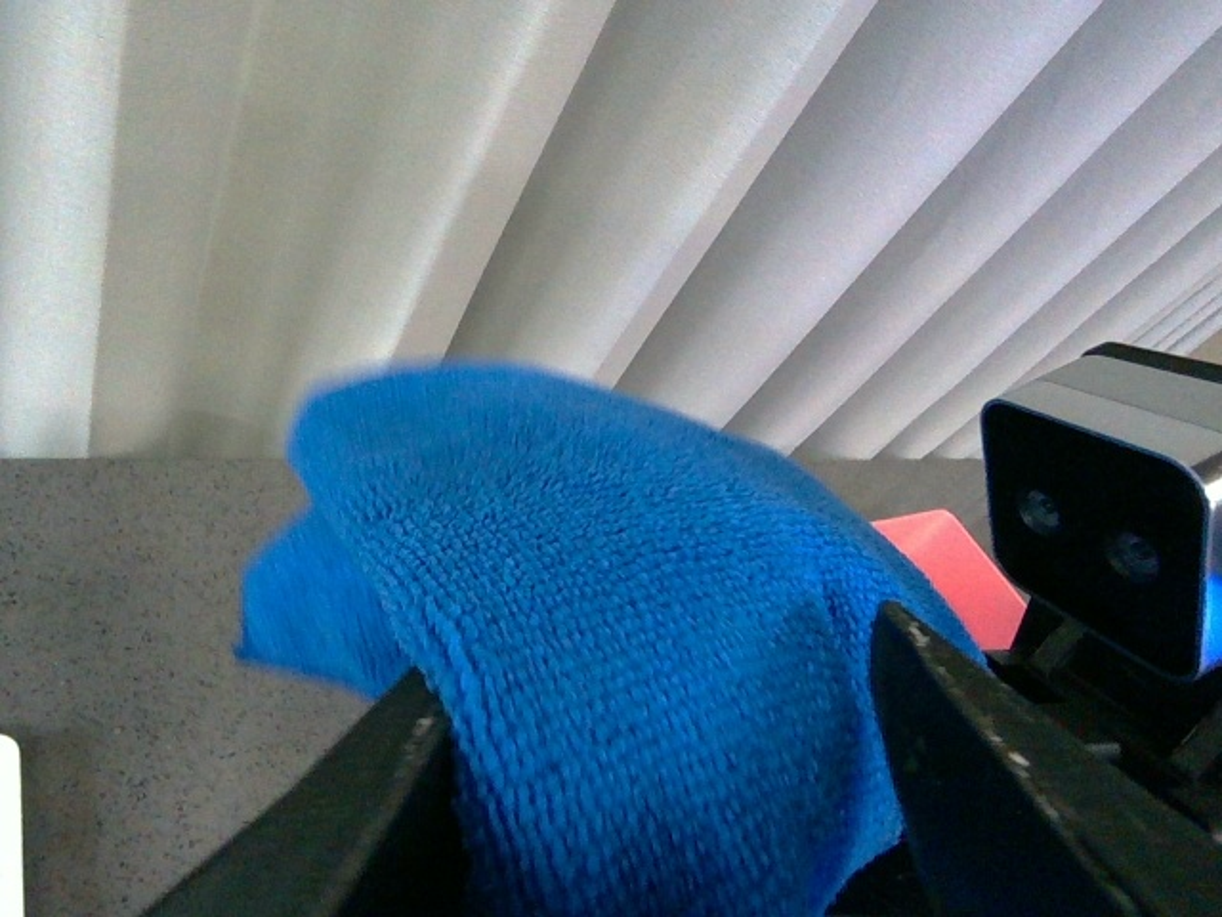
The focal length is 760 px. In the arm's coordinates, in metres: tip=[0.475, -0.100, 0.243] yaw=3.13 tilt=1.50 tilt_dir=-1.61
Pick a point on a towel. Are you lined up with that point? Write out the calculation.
Towel: at (629, 591)
Going straight down, the gripper lands at: (676, 631)
Error right in the picture ≈ -0.011 m
Error up in the picture ≈ -0.004 m
Picture right, in the arm's axes = (cos(yaw), sin(yaw)) = (cos(3.13), sin(3.13)) = (-1.000, 0.012)
Picture up, in the arm's axes = (-sin(yaw), cos(yaw)) = (-0.012, -1.000)
Move = error right × picture right + error up × picture up = -0.011 × (-1.000, 0.012) + (-0.004) × (-0.012, -1.000) = (0.011, 0.004) m
Target = tip + move = (0.475, -0.100) + (0.011, 0.004) = (0.486, -0.096) m
Distance to move = √(0.011² + 0.004²) = 0.012 m
Lined up (within 0.02 m)? 0.012 < 0.02, so yes
